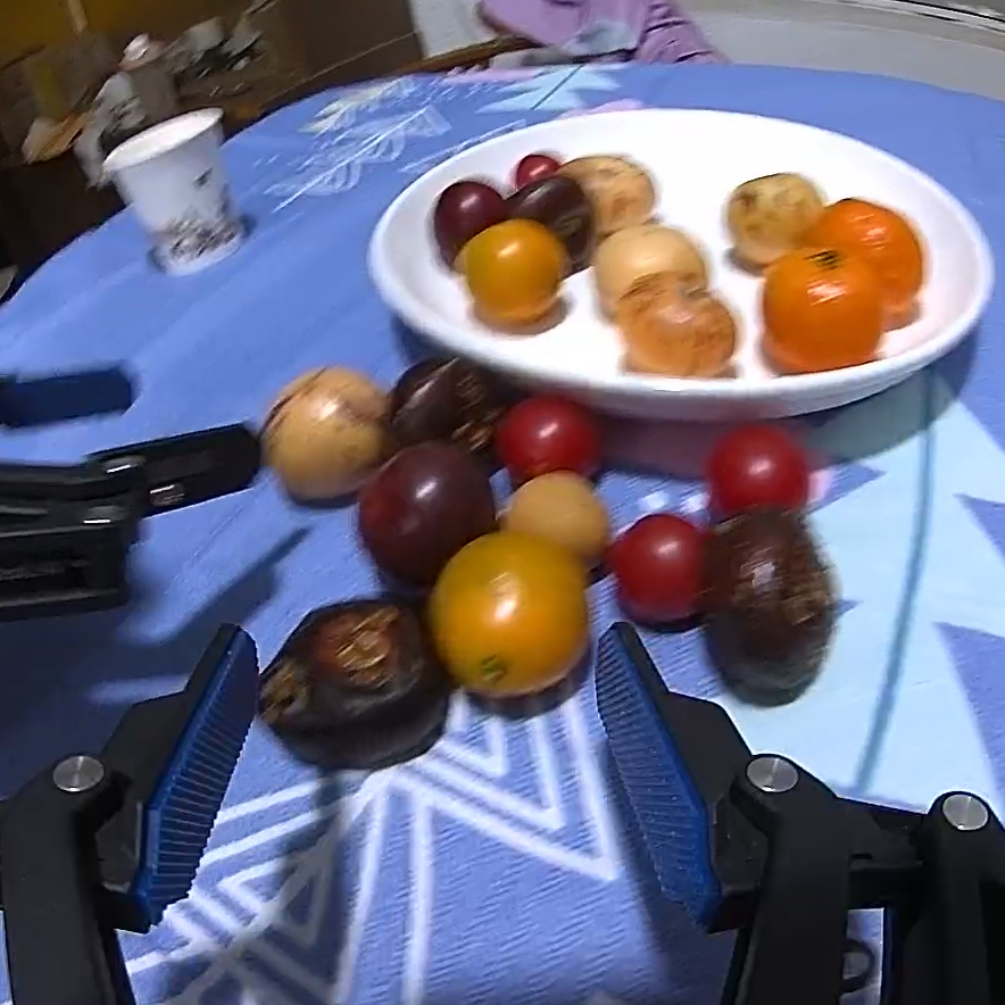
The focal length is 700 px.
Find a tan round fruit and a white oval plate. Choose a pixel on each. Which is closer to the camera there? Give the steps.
Tan round fruit: pixel (326, 420), depth ≈ 20.8 cm
White oval plate: pixel (699, 154), depth ≈ 33.1 cm
Comparison: 20.8 < 33.1
Closer to the camera: tan round fruit
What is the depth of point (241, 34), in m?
1.387
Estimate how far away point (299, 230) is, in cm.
40.0
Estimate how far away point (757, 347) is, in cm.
22.3
